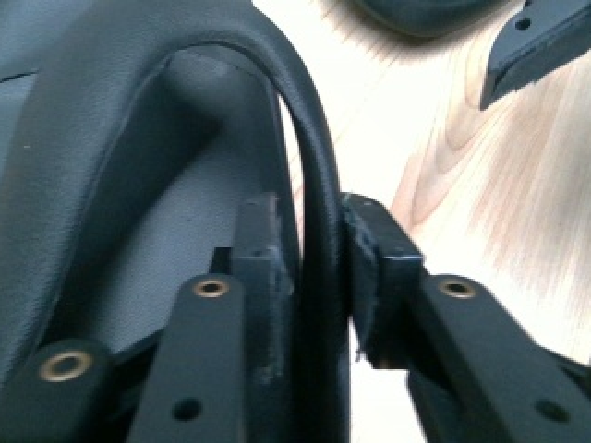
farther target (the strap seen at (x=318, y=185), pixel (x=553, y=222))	Pixel (x=553, y=222).
